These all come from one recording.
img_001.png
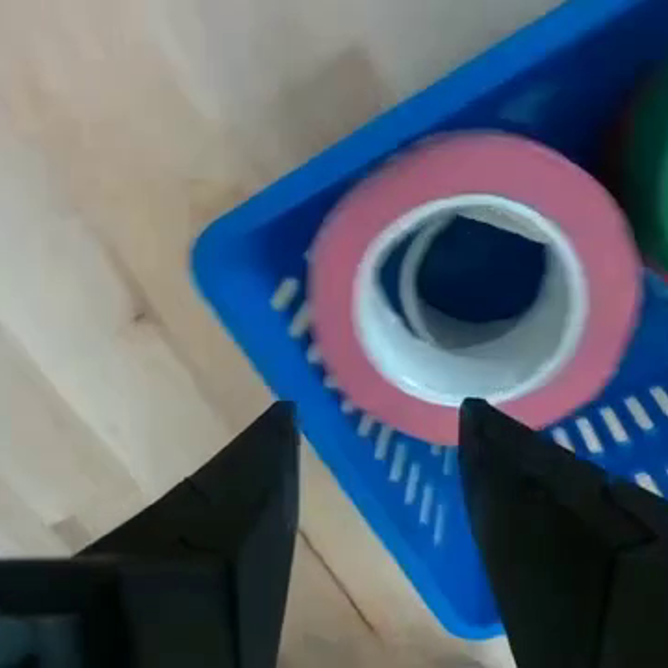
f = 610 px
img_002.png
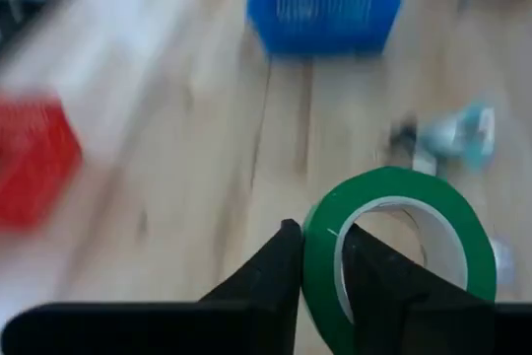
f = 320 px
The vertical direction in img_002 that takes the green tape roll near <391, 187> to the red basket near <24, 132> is up.
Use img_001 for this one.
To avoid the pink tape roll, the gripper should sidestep left.
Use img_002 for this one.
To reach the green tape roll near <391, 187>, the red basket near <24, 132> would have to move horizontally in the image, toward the right.
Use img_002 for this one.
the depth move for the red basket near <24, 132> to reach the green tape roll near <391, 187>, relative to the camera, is closer
